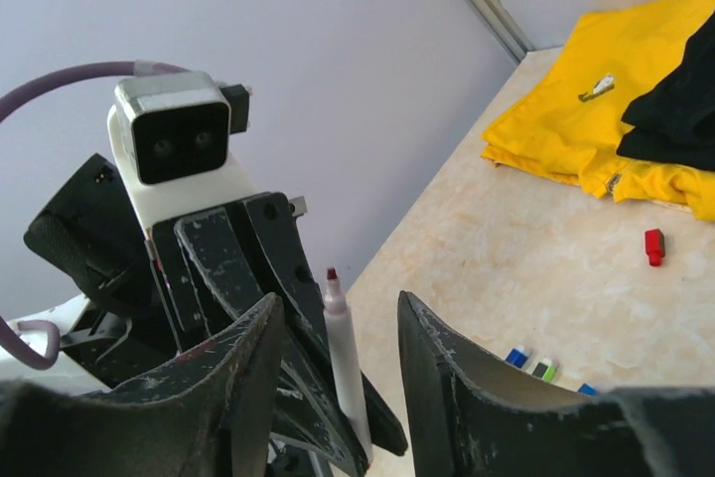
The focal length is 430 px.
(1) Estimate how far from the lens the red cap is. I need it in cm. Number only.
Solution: 37.8
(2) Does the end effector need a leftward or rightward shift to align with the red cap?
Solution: right
